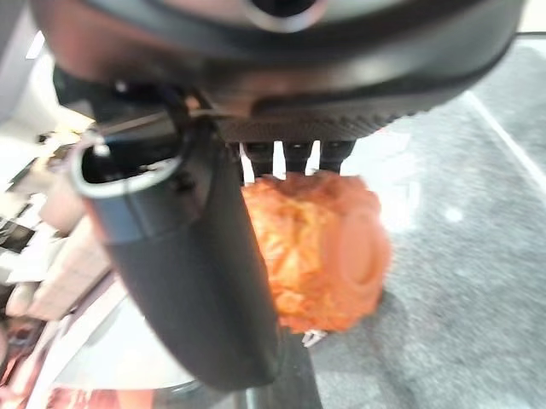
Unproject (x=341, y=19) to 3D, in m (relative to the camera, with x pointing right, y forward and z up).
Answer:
(0.010, 0.038, 0.028)

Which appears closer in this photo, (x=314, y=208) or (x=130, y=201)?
(x=130, y=201)

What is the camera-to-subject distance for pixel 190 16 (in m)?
0.038

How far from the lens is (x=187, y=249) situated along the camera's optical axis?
0.175ft

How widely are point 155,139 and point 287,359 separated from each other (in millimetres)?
147

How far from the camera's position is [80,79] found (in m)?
0.046

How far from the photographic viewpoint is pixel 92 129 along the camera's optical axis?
4.9 cm

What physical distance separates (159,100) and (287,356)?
15.1 centimetres

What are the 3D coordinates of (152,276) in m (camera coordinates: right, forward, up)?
(-0.025, 0.054, -0.014)

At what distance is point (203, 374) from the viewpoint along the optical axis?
75 millimetres

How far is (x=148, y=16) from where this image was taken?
0.038m

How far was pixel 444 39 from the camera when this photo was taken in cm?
4.0

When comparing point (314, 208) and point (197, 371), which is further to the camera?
point (314, 208)

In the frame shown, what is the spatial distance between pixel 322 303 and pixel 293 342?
7.0 cm

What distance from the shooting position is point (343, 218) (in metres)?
0.103

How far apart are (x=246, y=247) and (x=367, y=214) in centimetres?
6.5

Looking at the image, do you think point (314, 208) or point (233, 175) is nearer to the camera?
point (233, 175)

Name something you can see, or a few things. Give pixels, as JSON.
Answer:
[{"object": "pineapple", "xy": [320, 250]}]
